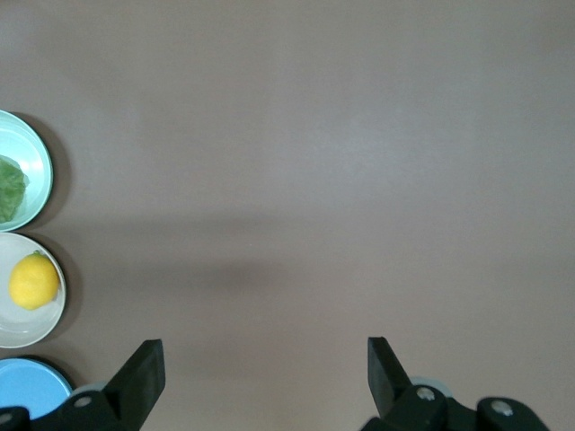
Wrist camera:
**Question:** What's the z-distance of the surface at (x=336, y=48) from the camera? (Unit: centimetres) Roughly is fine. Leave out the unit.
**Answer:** 54

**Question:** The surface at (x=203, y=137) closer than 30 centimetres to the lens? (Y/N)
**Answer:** N.

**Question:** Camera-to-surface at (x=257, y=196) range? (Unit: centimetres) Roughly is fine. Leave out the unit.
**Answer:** 57

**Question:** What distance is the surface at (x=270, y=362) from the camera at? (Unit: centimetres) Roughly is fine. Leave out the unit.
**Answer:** 59

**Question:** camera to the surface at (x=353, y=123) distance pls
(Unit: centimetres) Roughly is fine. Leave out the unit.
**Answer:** 55

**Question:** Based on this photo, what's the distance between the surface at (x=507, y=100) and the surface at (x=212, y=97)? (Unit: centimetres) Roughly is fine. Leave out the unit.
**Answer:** 46

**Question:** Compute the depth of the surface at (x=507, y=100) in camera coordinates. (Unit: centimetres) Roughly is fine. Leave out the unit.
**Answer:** 54

